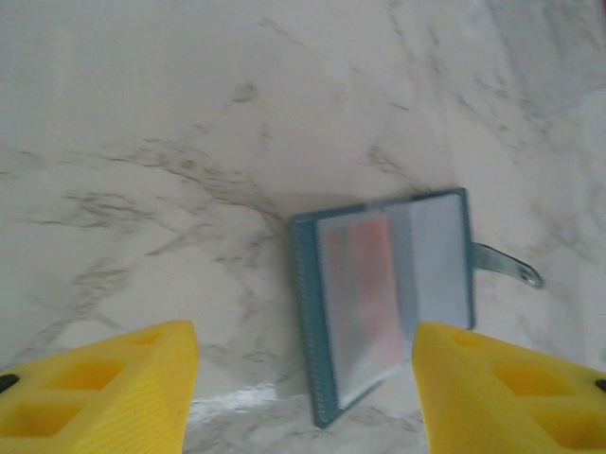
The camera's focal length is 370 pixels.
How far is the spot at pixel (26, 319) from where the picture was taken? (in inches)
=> About 5.1 in
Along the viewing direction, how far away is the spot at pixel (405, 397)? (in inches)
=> About 9.3 in
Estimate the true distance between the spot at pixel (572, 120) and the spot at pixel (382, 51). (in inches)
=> About 10.5 in
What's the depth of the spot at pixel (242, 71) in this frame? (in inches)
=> About 6.8 in
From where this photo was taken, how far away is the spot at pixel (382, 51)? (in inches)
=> About 8.7 in
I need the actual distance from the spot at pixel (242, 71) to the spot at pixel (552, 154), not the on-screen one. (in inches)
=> About 12.4 in
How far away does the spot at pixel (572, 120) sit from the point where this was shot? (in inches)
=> About 14.5 in
